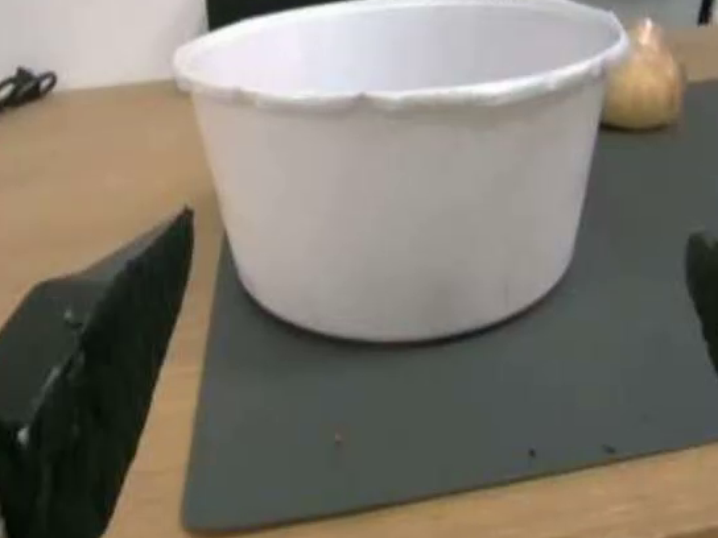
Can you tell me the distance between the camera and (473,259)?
266mm

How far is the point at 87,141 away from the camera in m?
0.587

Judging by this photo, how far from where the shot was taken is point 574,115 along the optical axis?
0.858 feet

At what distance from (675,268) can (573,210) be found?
6.8cm

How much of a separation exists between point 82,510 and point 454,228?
0.188 metres

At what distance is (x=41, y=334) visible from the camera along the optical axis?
9.1 cm

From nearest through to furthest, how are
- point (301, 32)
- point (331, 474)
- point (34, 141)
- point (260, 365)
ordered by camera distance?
point (331, 474), point (260, 365), point (301, 32), point (34, 141)

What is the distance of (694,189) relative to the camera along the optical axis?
396 mm

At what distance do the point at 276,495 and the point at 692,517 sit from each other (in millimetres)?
139

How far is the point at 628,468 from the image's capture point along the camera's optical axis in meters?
0.222

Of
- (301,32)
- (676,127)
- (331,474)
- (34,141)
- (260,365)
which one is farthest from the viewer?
(34,141)

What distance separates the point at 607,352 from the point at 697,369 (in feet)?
0.117

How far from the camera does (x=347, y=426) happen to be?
0.250m

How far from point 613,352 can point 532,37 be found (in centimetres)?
16.7

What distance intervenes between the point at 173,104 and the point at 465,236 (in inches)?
19.21

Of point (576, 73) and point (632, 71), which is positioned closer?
point (576, 73)

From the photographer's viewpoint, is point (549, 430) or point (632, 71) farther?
point (632, 71)

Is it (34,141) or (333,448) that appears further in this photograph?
(34,141)

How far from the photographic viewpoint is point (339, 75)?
0.422 meters

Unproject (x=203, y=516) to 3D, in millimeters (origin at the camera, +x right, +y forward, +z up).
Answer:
(-53, 222, -63)

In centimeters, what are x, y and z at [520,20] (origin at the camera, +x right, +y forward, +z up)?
(9.9, 38.5, 11.4)

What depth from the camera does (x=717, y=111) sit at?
1.699 ft

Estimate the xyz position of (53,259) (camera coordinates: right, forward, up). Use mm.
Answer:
(-184, 394, 5)
